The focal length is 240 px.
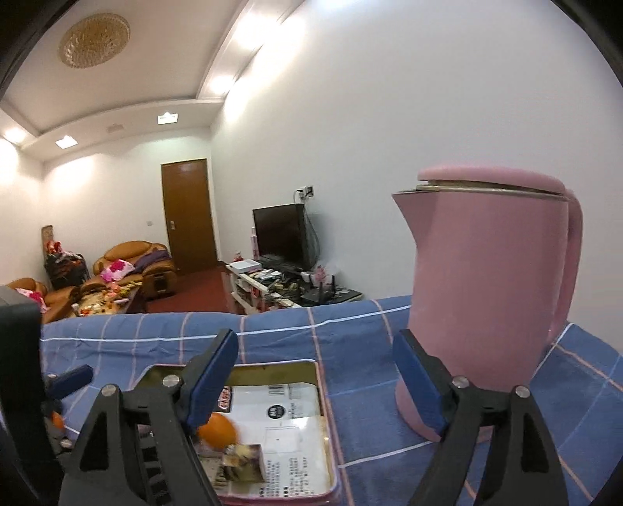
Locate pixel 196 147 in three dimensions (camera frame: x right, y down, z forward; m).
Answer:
(-2.200, -2.259, 3.672)

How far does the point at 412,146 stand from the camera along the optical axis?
0.897 metres

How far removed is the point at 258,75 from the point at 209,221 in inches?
112.60

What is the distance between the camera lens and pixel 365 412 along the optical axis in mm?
201

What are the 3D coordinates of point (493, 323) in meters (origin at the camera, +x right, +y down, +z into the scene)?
(0.104, 0.032, 0.107)

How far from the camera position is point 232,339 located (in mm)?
105

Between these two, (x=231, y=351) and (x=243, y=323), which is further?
(x=243, y=323)

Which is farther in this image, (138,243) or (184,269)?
(184,269)

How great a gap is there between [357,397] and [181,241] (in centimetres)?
437.9

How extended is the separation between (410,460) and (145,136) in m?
4.966

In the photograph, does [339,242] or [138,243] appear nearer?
[339,242]

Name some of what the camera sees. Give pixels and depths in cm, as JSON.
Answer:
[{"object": "tall pink kettle", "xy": [491, 280], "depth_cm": 10.4}, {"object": "television", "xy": [282, 234], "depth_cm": 170.3}]

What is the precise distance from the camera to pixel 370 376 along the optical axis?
24.6 cm

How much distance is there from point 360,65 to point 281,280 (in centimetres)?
146.4

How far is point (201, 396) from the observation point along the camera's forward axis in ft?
0.221

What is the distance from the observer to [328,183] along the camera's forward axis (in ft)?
4.689

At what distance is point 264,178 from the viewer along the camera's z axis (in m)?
2.140

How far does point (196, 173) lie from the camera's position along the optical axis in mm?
3773
